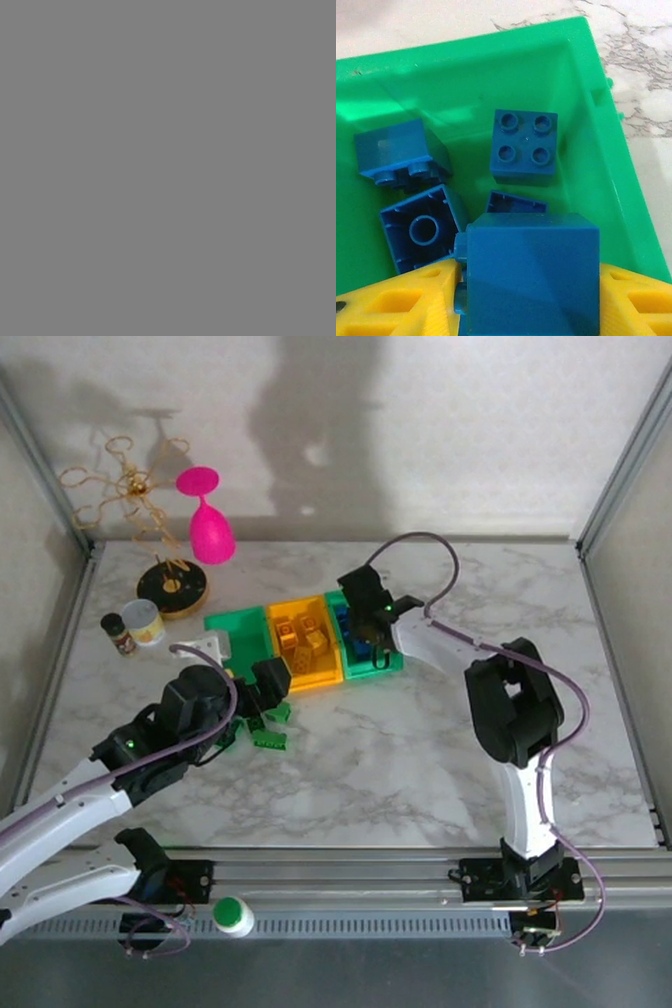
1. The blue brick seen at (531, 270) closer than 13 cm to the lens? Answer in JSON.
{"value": true}
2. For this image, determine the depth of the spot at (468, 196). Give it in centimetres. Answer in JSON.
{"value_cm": 17}
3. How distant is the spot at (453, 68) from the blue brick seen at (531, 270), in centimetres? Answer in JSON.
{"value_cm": 8}
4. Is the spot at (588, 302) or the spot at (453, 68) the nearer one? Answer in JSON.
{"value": "spot at (588, 302)"}
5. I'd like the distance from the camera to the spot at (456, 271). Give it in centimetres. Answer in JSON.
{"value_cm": 8}
